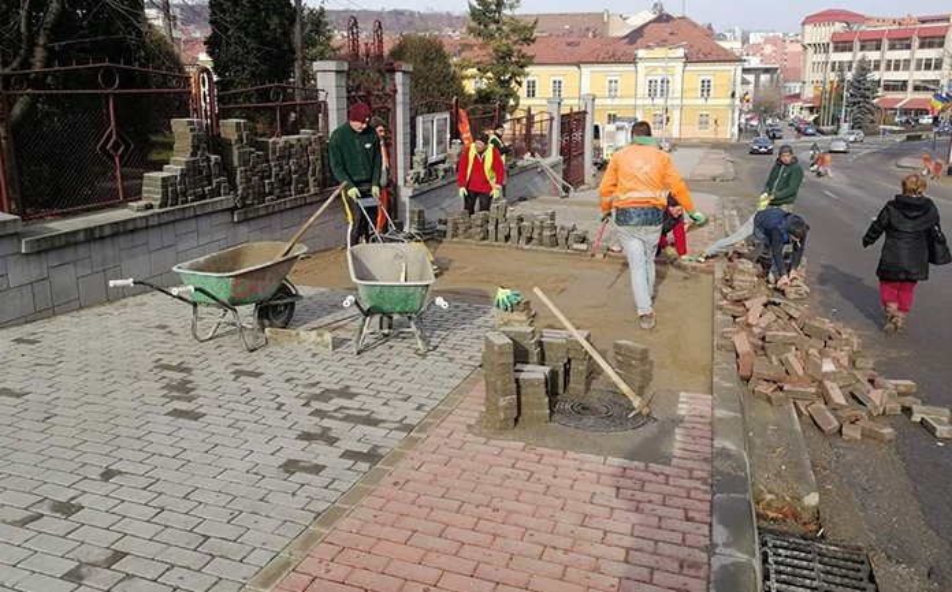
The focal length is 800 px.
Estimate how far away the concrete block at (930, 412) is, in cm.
636.3
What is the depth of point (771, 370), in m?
6.72
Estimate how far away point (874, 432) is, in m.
6.05
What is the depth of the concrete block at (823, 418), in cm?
620.3
